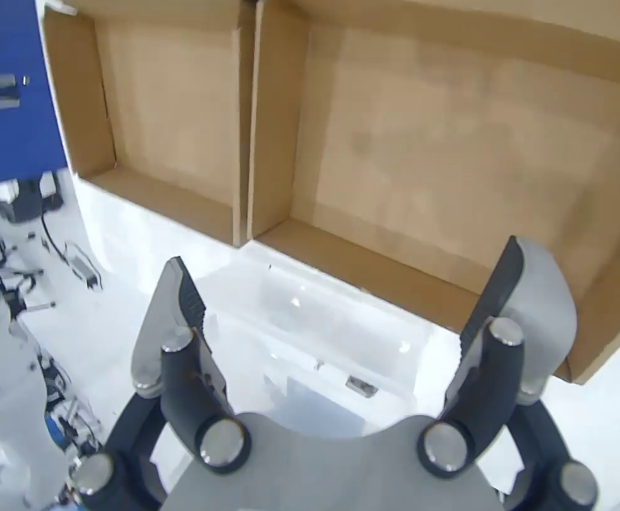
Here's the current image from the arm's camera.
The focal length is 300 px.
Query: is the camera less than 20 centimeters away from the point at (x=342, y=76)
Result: nope
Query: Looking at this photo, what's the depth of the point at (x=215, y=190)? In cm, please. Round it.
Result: 41 centimeters
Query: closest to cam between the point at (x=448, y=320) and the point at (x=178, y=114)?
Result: the point at (x=448, y=320)
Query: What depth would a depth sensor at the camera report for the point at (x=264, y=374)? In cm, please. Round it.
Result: 55 centimeters
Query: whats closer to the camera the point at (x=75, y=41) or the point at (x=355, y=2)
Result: the point at (x=355, y=2)
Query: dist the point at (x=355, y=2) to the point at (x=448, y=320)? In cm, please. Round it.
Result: 26 centimeters
